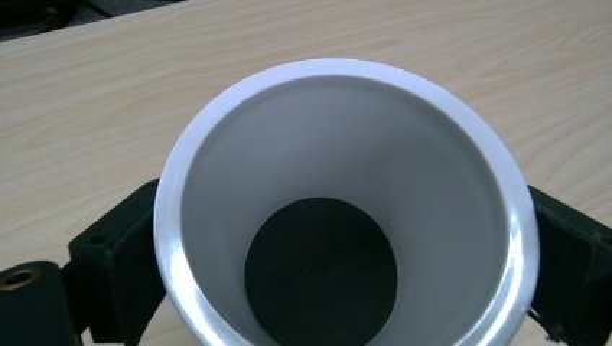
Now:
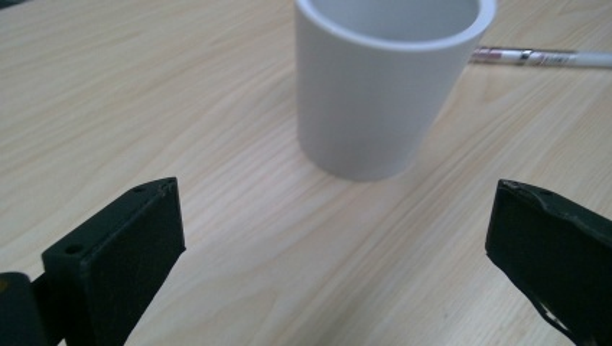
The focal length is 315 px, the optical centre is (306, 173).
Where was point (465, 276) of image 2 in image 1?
out of view
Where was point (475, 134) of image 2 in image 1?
out of view
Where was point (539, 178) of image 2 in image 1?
out of view
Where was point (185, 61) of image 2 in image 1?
[455, 90]
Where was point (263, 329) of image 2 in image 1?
out of view
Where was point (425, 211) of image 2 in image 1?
out of view
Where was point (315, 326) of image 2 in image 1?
out of view
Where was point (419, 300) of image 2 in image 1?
out of view
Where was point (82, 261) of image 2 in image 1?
on the gripper
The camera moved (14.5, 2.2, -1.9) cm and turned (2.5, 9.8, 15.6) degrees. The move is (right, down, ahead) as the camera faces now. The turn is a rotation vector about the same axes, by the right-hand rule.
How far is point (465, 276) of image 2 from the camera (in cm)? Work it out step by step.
Same point in image 1: out of view, so can't triangulate
Depth: about 16.4 cm
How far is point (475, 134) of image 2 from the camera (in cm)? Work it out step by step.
Same point in image 1: out of view, so can't triangulate
Depth: about 21.6 cm
